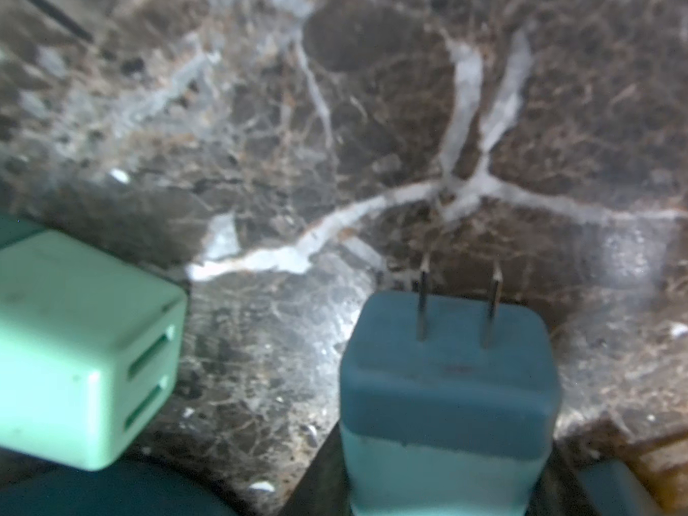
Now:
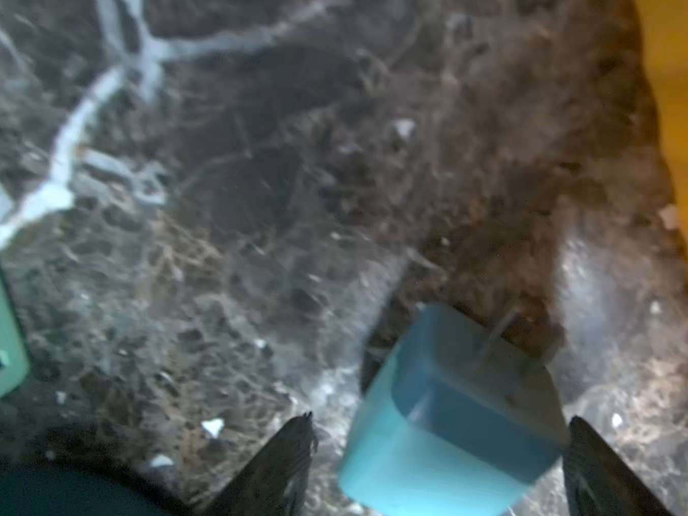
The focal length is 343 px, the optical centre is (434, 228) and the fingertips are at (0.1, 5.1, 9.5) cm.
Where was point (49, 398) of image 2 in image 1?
[175, 409]
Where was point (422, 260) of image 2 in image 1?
[621, 423]
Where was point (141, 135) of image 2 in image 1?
[419, 245]
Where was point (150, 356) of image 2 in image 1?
[307, 411]
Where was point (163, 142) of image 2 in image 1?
[438, 258]
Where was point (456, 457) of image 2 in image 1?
out of view
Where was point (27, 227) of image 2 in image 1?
[241, 274]
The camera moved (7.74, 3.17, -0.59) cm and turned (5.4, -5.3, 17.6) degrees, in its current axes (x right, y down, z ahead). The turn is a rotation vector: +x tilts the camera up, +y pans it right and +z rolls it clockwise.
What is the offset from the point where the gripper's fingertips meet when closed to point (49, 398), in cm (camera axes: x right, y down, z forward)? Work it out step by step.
In image 1: (175, 409)
Lens distortion: small
Corrected for the turn = (175, 409) rotated by (-5.4, 5.3, -17.6) degrees = (277, 508)
Shift in x = 277 - 49 = 228 px
Pixels from centre = 277 - 434 = -157 px
Depth = (focal length * move right - pixels from centre * move ahead) / shift = (343 * 7.74 - (-157) * (-0.59)) / 228 = (2654.82 - 92.63) / 228 = 2562.19 / 228 = 11.2 cm
Right of the camera ≈ -12.6 cm
Down from the camera ≈ 5.2 cm
Offset = (right, down, depth) - fingertips = (-12.6, 5.2, 11.2) - (0.1, 5.1, 9.5) = (-12.7, 0.1, 1.7) cm
Would closing now pinch that exact spot? no
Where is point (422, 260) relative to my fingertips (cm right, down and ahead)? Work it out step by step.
In image 1: (621, 423)
Lens distortion: small
Corrected for the turn = (621, 423) rotated by (-5.4, 5.3, -17.6) degrees = (739, 402)
Shift in x = 739 - 422 = 317 px
Pixels from centre = 739 - 434 = 305 px
Depth = (focal length * move right - pixels from centre * move ahead) / shift = (343 * 7.74 - 305 * (-0.59)) / 317 = (2654.82 - (-179.95)) / 317 = 2834.77 / 317 = 8.9 cm
Right of the camera = (x - centre x) * depth / focal length = (422 - 434) * 8.9 / 343 = -0.3 cm
Down from the camera = (y - centre y) * depth / focal length = (260 - 228) * 8.9 / 343 = 0.8 cm
Offset = (right, down, depth) - fingertips = (-0.3, 0.8, 8.9) - (0.1, 5.1, 9.5) = (-0.4, -4.3, -0.6) cm
Would closing now pinch that exact spot? no
